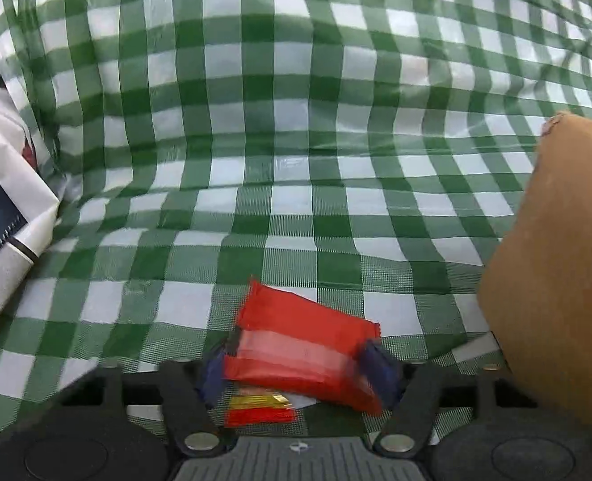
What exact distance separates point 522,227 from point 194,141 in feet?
0.960

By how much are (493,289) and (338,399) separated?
4.62 inches

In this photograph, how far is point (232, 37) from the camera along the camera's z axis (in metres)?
0.250

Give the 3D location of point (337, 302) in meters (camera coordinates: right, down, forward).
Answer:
(0.024, 0.036, 0.189)

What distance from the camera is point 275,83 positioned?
284 mm

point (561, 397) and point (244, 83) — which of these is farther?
point (244, 83)

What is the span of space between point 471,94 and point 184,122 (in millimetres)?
306

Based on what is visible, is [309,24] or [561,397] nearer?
[561,397]

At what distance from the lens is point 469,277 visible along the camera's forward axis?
0.207 m

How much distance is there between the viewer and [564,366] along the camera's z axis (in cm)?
10.8

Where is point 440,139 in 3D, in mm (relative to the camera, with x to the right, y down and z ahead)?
(157, -114, 329)

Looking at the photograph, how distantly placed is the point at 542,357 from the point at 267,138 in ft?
0.951

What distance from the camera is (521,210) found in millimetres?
150

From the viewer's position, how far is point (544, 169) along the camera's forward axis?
12.7 centimetres

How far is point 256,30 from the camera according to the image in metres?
0.247

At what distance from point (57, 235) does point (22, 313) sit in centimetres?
8.1

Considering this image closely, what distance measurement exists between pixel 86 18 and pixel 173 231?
0.234 metres

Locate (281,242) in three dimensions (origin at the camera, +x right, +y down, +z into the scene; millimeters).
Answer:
(-10, 1, 226)

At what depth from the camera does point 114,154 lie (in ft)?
0.992

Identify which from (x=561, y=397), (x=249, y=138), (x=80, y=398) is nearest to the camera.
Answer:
(x=80, y=398)

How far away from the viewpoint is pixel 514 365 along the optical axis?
0.148 metres

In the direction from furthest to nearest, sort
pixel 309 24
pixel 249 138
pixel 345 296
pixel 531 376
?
pixel 249 138
pixel 309 24
pixel 345 296
pixel 531 376

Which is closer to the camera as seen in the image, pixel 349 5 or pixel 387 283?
pixel 387 283
